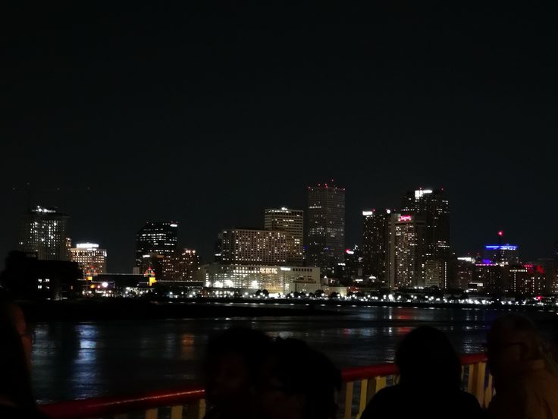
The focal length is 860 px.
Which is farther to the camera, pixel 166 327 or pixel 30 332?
pixel 166 327

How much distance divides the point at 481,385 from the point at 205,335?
164 feet

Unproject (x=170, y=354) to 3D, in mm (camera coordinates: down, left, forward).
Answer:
(6529, 4858, 38656)

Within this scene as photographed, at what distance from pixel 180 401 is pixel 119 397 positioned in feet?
1.65

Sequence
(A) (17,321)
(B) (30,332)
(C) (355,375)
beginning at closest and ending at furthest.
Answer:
(A) (17,321), (B) (30,332), (C) (355,375)

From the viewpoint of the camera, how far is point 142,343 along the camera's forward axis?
4869 cm

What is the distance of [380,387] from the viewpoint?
6.79 metres

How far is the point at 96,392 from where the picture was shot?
928 inches

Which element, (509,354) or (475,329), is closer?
(509,354)

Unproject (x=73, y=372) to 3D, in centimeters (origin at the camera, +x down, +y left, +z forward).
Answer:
(566, 717, 2992)

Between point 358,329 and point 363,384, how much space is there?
65715mm

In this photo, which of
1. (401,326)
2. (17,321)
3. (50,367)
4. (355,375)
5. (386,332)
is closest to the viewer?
(17,321)

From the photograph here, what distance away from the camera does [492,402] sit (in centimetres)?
416

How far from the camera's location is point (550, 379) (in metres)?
4.09

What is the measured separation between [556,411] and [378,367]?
93.7 inches

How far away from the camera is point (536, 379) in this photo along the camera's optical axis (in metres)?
4.07

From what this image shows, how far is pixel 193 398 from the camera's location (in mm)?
4738

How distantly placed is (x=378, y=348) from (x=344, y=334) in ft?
58.4

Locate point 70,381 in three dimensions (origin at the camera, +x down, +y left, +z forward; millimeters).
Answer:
(5288, 6432, 26469)

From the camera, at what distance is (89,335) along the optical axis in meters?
59.0

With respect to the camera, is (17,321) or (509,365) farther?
(509,365)

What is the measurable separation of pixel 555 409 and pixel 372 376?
7.94ft

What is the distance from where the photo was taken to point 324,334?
60344mm
